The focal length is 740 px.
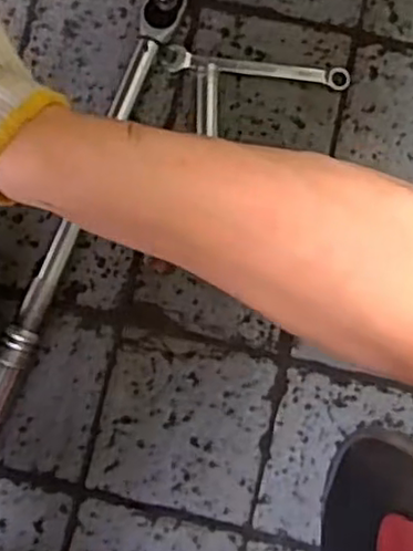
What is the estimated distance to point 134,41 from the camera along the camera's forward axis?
27.32 inches

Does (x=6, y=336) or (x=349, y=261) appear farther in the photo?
(x=6, y=336)

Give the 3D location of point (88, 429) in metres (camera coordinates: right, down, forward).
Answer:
(-0.107, 0.139, 0.676)

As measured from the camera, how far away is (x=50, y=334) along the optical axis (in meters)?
0.682

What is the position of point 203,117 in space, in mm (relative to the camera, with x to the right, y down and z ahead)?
(-3, -146, 675)

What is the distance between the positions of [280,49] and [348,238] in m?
0.438

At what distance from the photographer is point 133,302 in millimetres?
679

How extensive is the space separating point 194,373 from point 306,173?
394mm

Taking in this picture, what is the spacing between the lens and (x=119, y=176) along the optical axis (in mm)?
309

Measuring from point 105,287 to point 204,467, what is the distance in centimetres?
18.5

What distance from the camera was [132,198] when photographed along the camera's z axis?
314 millimetres

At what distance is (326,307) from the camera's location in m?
0.318

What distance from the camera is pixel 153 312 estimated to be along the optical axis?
0.677 metres

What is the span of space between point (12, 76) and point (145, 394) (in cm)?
41.9

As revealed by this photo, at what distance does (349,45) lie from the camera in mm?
687

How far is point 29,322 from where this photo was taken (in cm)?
65.8

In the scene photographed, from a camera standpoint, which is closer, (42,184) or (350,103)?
(42,184)

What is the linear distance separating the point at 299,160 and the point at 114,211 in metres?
0.082

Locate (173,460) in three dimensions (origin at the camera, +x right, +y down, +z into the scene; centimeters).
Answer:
(-3.0, 16.5, 67.1)

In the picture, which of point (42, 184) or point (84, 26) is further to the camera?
point (84, 26)

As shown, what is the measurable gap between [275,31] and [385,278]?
1.498ft
